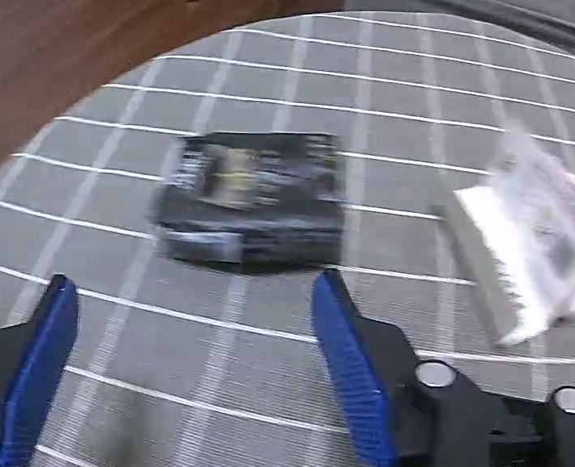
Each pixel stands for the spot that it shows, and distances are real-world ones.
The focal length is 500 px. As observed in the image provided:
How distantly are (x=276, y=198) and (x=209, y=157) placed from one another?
1.32 inches

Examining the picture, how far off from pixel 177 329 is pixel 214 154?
72 millimetres

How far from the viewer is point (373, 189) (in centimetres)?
22.4

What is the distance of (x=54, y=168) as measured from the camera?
8.70 inches

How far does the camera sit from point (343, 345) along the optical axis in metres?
0.102

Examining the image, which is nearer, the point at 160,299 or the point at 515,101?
the point at 160,299

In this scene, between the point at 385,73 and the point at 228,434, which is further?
the point at 385,73

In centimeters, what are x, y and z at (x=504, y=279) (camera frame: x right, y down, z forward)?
(9.2, 2.2, 19.5)

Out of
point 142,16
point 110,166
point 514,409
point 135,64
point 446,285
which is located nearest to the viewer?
point 514,409

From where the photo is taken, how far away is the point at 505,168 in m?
0.203

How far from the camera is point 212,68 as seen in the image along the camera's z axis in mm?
276

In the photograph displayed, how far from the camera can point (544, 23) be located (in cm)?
84.4

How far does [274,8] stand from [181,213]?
4.327ft

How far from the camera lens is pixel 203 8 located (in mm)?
1341

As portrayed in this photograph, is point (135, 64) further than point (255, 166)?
Yes

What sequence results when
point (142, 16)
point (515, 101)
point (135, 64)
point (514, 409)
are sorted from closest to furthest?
1. point (514, 409)
2. point (515, 101)
3. point (135, 64)
4. point (142, 16)

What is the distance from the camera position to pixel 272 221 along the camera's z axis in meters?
0.183

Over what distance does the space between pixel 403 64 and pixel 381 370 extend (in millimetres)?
239

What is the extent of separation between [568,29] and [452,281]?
91.2cm

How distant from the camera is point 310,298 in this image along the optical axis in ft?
0.623

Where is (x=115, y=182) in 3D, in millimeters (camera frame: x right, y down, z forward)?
(-79, -23, 219)

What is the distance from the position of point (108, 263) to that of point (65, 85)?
108.7cm

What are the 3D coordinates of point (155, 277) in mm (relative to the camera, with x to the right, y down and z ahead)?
(-51, 18, 191)
